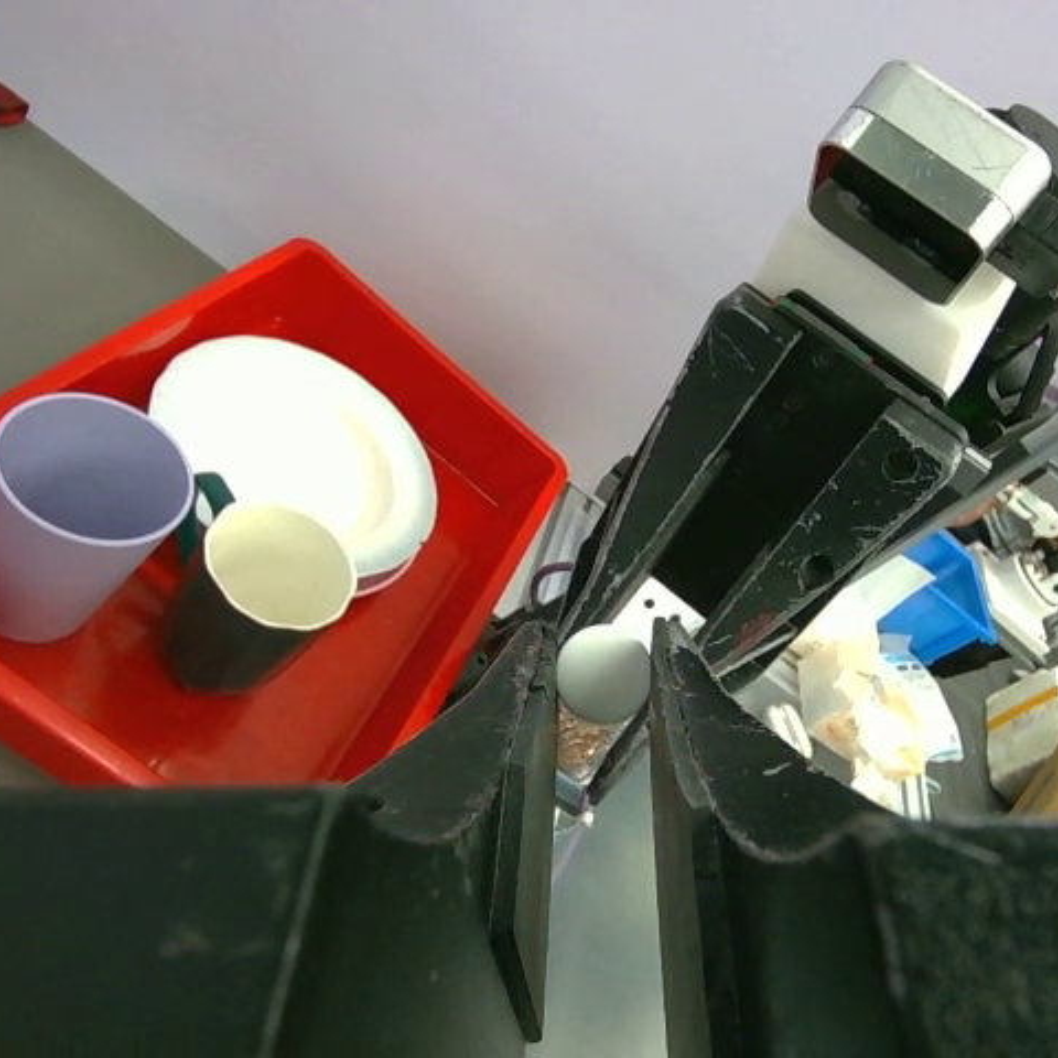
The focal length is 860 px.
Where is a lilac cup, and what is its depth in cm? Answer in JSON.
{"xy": [89, 483], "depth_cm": 45.3}
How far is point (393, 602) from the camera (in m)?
0.643
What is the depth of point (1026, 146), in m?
0.168
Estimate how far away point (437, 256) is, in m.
0.723
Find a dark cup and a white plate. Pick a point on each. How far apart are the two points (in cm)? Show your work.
Dark cup: at (270, 578), depth ≈ 49.0 cm
White plate: at (265, 413), depth ≈ 62.9 cm
Offset across the image ≈ 12.7 cm
Depth offset = 62.9 − 49.0 = 13.9 cm
Total distance = √(offset across the image² + depth offset²) = √(12.7² + 13.9²) = 18.8 cm
